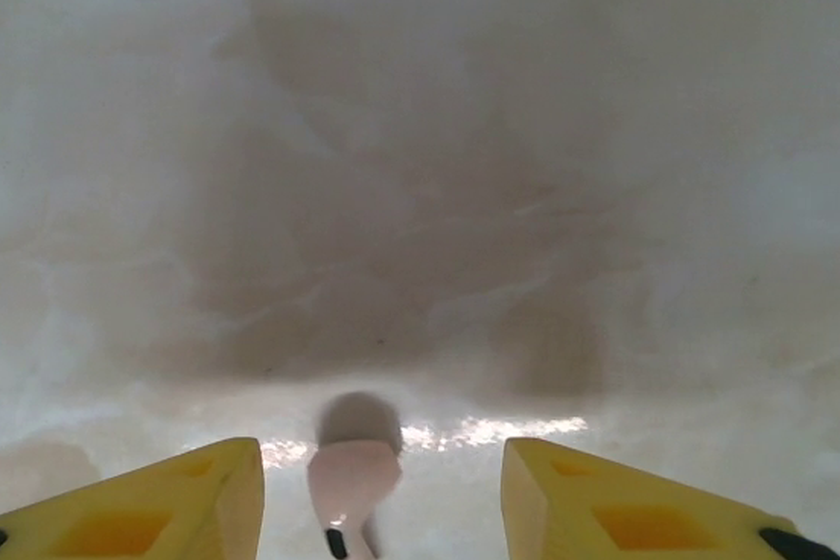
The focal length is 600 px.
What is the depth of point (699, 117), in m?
0.093
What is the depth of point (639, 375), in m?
0.104
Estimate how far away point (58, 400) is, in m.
0.111
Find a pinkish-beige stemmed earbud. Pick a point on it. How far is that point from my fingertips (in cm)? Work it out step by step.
Where the fingertips would meet: at (383, 466), depth ≈ 9.3 cm
Pinkish-beige stemmed earbud: at (353, 474), depth ≈ 10.4 cm
Ahead = object depth - fingertip depth = 10.4 - 9.3 = 1.1 cm
Right of the fingertips ≈ -0.5 cm
Down from the fingertips ≈ 0.5 cm
Total distance = √(ahead² + right² + down²) = √(1.1² + (-0.5)² + 0.5²) = 1.3 cm
